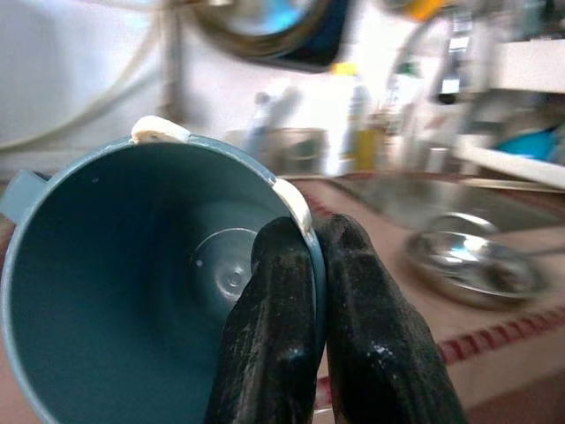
Question: Tell me: the point at (341, 283) or the blue-grey plastic cup at (133, 266), which is nearer the camera? Use a full sentence.
Answer: Between the point at (341, 283) and the blue-grey plastic cup at (133, 266), the lens is nearest to the point at (341, 283).

Question: Need depth of the point at (227, 286) from the camera. Use a full sentence.
Answer: Along the camera's viewing axis, the point at (227, 286) is 0.145 m out.

Question: Give me the range from the camera to the point at (89, 310). Use a full sentence.
Answer: The z-distance from the camera to the point at (89, 310) is 0.104 m.

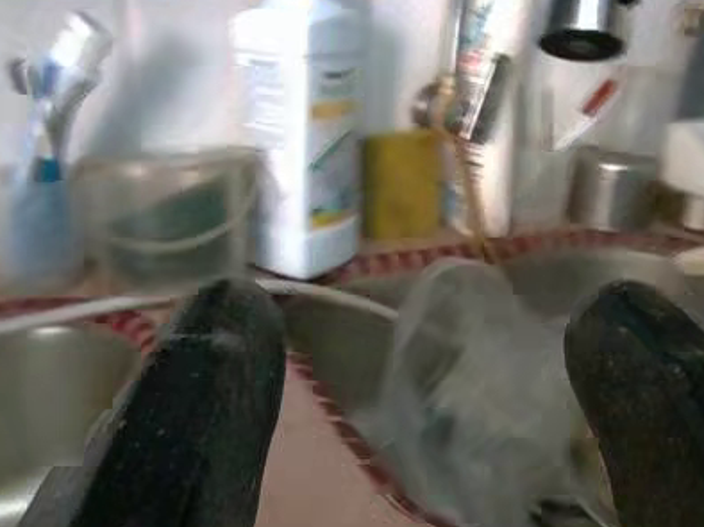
Question: Tell me: the point at (365, 179) or the point at (669, 477), which is nearer the camera? Use a full sentence.
Answer: Between the point at (365, 179) and the point at (669, 477), the lens is nearest to the point at (669, 477).

Question: Need depth of the point at (631, 86) from the camera. Use a full sentence.
Answer: Along the camera's viewing axis, the point at (631, 86) is 0.662 m out.

Question: Give me the range from the camera to the point at (206, 302). Use a full sentence.
Answer: The z-distance from the camera to the point at (206, 302) is 0.093 m.

